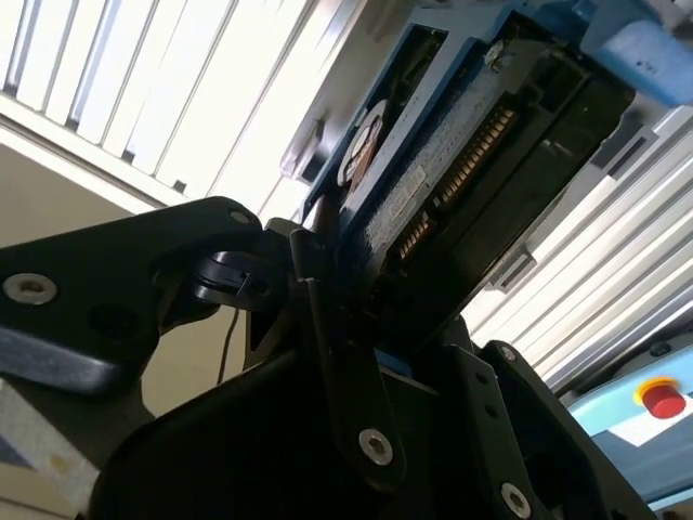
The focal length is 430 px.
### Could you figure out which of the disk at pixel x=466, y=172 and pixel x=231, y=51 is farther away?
pixel x=231, y=51

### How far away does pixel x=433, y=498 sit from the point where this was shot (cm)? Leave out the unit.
7.0

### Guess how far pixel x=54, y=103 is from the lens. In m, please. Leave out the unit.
0.288

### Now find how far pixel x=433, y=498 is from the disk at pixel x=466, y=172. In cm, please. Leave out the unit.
6.4

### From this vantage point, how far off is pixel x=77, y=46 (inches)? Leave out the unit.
10.6

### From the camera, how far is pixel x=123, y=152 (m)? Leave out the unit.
0.306

